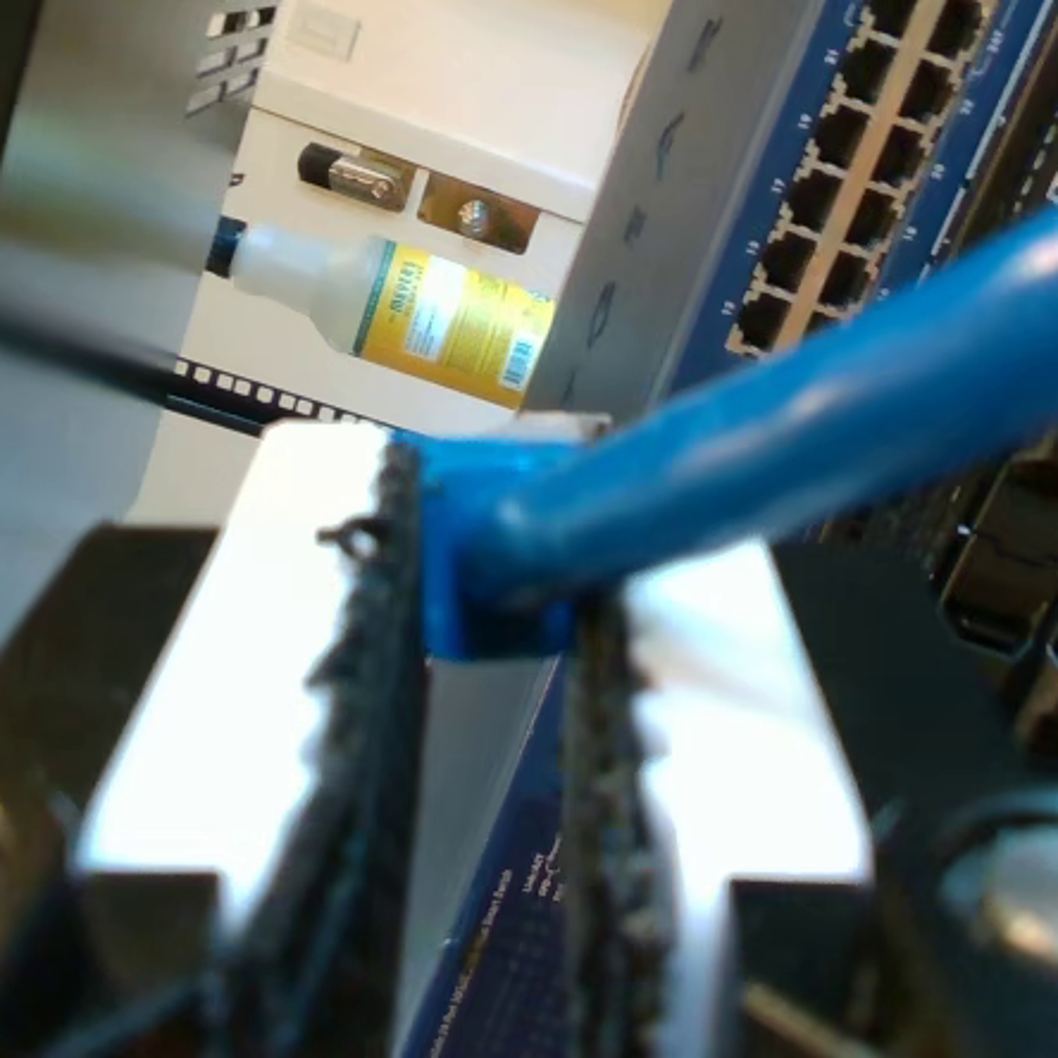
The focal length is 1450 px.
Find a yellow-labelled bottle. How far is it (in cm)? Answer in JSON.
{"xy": [384, 301], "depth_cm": 79.2}
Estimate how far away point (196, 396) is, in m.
0.984
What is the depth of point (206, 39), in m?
0.508
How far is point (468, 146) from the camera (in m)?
2.717
